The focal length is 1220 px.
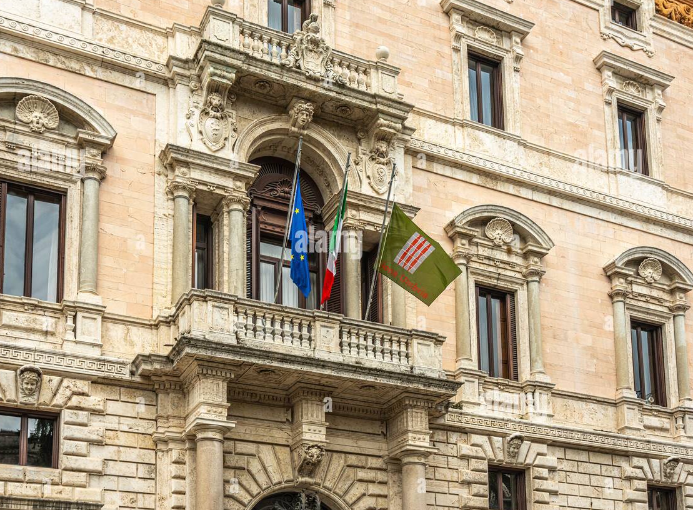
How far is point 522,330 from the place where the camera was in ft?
86.2

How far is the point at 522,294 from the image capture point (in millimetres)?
26580

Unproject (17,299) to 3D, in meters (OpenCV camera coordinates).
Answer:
(-5.61, 0.75, 20.80)

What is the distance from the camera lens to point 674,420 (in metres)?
27.7

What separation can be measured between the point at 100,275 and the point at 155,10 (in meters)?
5.81

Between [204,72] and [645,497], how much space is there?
1297 centimetres

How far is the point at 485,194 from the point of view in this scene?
89.0 feet

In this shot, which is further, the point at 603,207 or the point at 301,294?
the point at 603,207

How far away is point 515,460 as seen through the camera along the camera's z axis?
2492cm

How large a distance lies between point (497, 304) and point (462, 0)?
281 inches

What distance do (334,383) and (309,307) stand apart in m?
2.63

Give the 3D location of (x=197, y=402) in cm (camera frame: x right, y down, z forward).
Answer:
(-253, 251, 2078)

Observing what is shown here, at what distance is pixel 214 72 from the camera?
76.9ft

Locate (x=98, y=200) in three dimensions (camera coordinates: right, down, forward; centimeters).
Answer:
(-449, -98, 2214)

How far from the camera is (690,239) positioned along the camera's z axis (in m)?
30.2

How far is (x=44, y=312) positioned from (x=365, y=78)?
28.2 ft

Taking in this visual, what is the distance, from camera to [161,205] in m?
22.9

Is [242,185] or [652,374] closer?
[242,185]

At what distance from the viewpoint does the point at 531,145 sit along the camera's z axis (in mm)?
28290

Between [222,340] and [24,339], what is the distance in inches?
132
